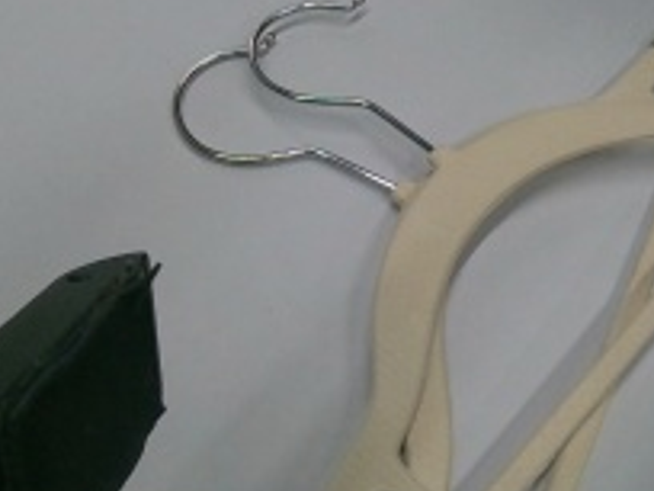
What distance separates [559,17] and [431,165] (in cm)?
8.6

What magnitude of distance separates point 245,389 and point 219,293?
27 mm

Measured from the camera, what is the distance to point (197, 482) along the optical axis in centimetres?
15.8

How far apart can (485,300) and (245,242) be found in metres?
0.067

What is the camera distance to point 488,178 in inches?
8.05

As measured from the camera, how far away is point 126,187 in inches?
7.86

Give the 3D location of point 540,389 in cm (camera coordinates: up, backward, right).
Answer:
(-3.6, -17.3, 5.4)

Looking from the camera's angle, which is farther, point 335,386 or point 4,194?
point 4,194

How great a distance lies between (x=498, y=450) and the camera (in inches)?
6.47

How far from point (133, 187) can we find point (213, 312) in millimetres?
46

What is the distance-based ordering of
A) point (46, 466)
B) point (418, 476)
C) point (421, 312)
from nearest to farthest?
point (46, 466) < point (418, 476) < point (421, 312)

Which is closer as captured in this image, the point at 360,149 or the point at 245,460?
the point at 245,460

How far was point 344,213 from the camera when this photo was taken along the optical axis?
0.198 m

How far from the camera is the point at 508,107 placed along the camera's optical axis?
0.729 feet

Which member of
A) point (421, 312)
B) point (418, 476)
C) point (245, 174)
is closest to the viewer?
point (418, 476)

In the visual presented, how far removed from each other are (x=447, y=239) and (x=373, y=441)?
61 mm

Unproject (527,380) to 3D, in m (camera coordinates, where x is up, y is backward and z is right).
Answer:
(-0.034, -0.174, 0.051)

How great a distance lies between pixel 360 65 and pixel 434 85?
0.025 meters

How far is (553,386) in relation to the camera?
17.4 centimetres

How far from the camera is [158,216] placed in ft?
0.641

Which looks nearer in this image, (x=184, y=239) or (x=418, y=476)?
(x=418, y=476)

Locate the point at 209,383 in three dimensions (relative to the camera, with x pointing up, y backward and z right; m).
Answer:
(-0.034, -0.171, -0.028)

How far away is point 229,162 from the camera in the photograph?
206 millimetres
